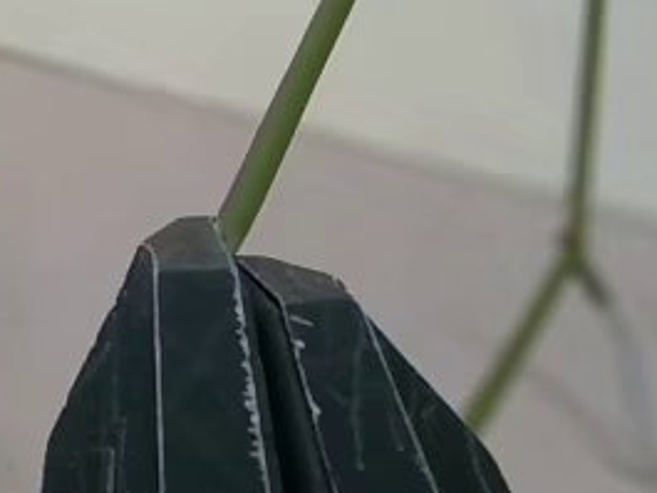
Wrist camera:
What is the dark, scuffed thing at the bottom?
The gripper's fingers
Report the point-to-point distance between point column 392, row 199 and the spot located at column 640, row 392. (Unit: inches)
around 3.1 inches
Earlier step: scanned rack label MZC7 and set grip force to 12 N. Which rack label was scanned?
MZC7
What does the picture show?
Dark, scuffed gripper fingers are at the end of a thin green rod, with another thin green piece that forks on the right, against a pale background.
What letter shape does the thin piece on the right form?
Y
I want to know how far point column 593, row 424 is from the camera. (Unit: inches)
around 9.7 inches
